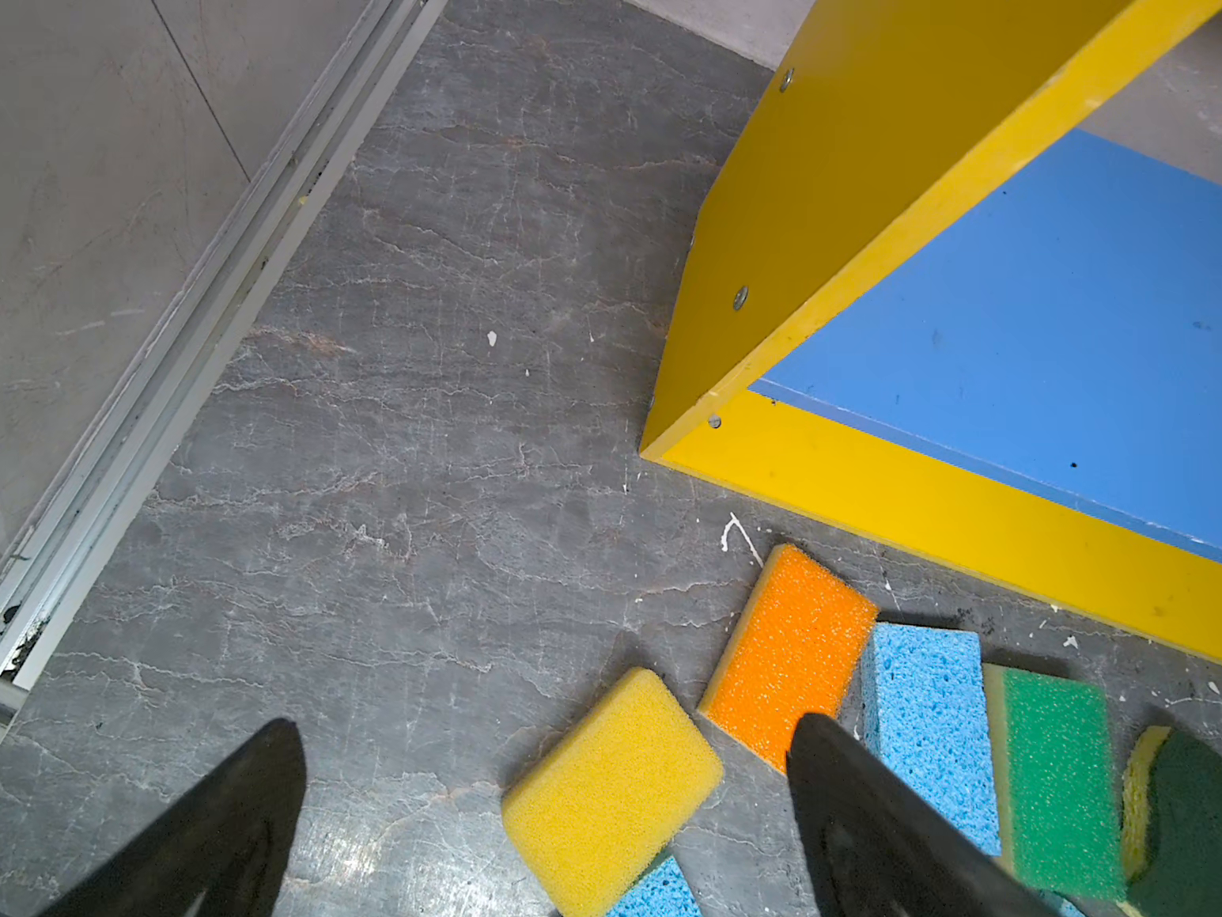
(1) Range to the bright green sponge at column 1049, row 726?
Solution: 13.2 inches
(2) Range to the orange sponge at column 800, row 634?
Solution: 13.0 inches
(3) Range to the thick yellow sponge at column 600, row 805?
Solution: 11.4 inches
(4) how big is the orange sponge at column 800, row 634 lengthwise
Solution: 4.5 inches
